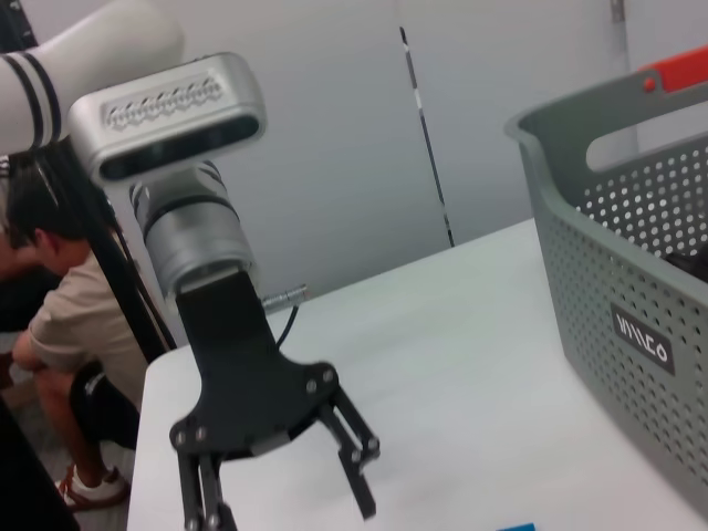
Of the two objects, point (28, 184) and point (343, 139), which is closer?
point (343, 139)

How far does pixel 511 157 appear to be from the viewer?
84.8 centimetres

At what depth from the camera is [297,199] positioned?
83.2 centimetres

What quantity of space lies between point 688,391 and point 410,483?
0.657ft

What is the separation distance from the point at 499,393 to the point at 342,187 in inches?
15.57

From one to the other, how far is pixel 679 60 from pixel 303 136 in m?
0.431

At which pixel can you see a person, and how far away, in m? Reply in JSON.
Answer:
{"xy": [66, 333], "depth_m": 1.405}

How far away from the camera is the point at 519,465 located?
1.465ft

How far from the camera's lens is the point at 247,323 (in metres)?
0.379

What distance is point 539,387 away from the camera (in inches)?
20.04

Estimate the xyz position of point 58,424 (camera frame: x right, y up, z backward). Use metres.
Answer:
(-0.704, -0.361, -1.572)

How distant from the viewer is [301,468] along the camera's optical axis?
50.8cm

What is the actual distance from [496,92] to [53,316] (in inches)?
40.19

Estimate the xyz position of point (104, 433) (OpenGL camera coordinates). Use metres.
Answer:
(-0.594, -0.380, -1.564)

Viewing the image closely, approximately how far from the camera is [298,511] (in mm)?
468

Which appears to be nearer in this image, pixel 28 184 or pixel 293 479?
pixel 293 479

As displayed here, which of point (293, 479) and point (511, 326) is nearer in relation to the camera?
point (293, 479)

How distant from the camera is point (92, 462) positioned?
5.371 feet
